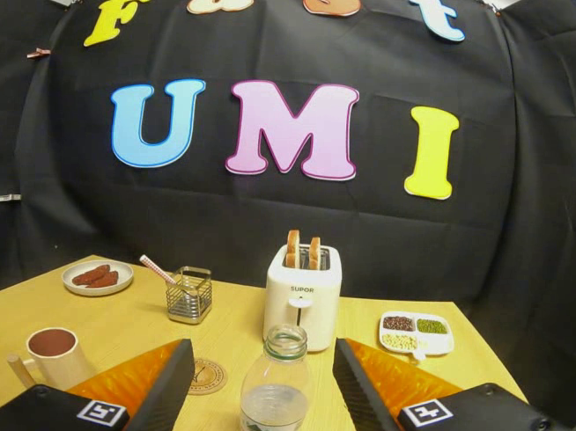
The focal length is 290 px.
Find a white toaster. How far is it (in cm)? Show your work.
Location: (301, 289)
Endpoints: (266, 293), (338, 301)
Span in the image = sqrt((338 - 266)^2 + (301 - 293)^2) = 72 px
Actual span: about 11.6 cm
Distance from the camera = focal length * actual span / span in the image = 290 * 11.6 / 72 = 46.7 cm
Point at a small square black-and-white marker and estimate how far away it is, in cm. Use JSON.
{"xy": [426, 412], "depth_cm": 6.0}
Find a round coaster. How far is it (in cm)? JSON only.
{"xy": [208, 380], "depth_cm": 36.5}
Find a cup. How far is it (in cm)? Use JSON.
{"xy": [74, 368], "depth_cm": 26.8}
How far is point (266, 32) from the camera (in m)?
0.684
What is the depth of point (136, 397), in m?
0.080
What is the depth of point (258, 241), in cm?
80.8
